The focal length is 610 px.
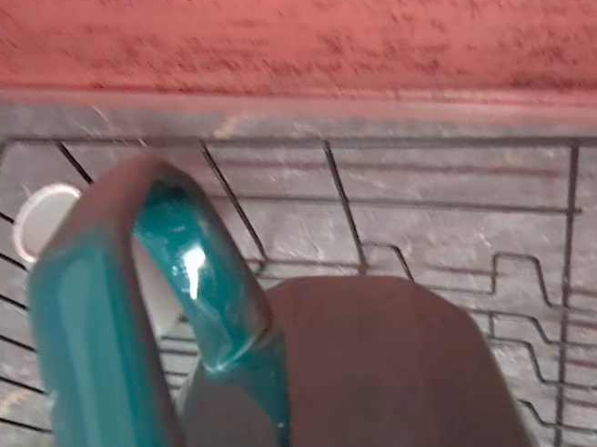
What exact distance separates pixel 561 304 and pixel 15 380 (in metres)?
0.434

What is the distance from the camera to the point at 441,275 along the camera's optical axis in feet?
1.445

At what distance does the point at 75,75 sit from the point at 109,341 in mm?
639

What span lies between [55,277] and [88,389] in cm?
1.4

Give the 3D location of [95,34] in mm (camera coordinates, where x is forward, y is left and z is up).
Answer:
(594, 176, 150)

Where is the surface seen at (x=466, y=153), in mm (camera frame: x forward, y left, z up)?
(481, -131, 48)

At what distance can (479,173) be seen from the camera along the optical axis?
470 mm

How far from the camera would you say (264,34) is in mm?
528

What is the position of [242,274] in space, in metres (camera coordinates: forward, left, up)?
(0.116, 0.010, -0.010)

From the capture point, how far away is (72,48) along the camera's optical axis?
0.624 meters

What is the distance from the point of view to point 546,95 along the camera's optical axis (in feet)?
1.596

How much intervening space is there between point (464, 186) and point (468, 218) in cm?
2.6

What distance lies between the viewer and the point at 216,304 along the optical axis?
0.372 ft

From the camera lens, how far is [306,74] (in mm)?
554

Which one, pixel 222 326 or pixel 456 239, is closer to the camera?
pixel 222 326

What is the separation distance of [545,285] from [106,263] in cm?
39.0

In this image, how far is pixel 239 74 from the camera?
1.908ft

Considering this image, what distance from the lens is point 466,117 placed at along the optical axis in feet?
1.631

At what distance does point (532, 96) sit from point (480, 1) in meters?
0.094
